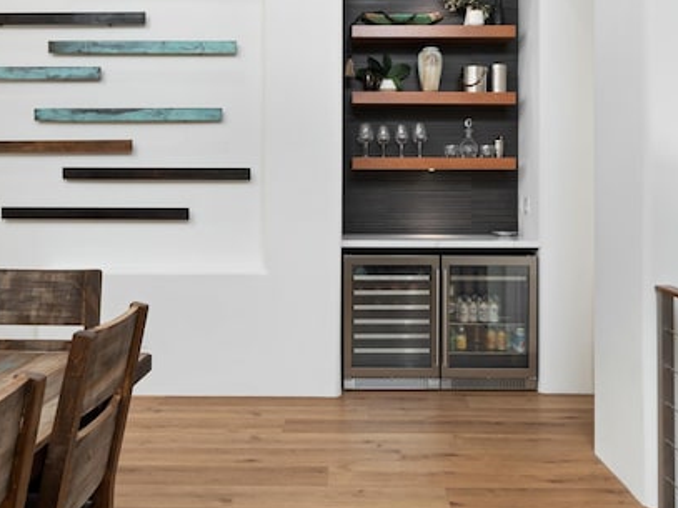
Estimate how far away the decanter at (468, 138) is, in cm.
461.9
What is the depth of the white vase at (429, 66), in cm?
455.1
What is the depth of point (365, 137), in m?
4.615
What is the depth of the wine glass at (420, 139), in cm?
455.1
